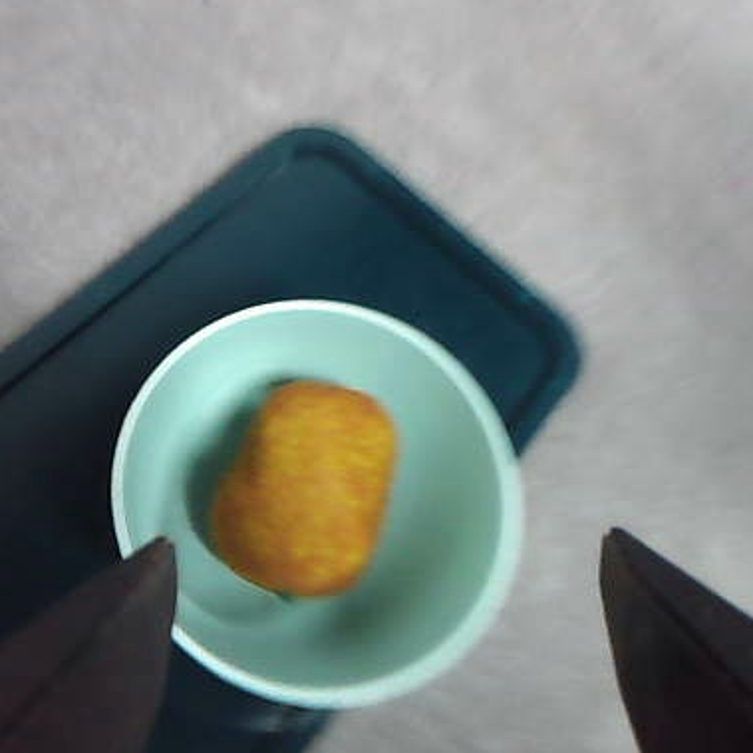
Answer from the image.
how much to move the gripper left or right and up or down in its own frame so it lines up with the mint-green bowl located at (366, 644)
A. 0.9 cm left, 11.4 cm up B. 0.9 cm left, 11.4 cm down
B.
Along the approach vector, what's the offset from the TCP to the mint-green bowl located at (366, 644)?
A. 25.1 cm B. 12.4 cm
B.
